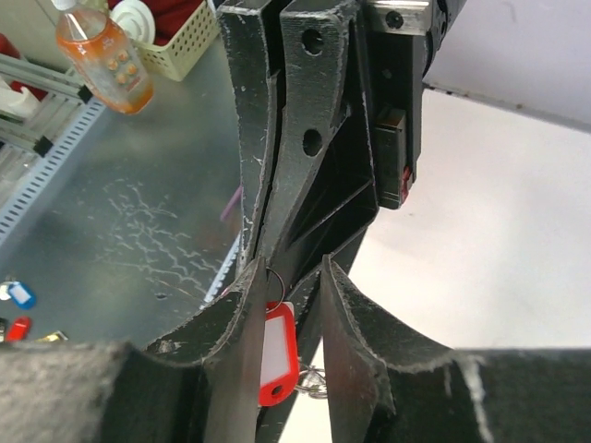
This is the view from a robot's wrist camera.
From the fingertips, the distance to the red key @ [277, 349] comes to 38 millimeters.
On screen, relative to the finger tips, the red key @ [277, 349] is lower.
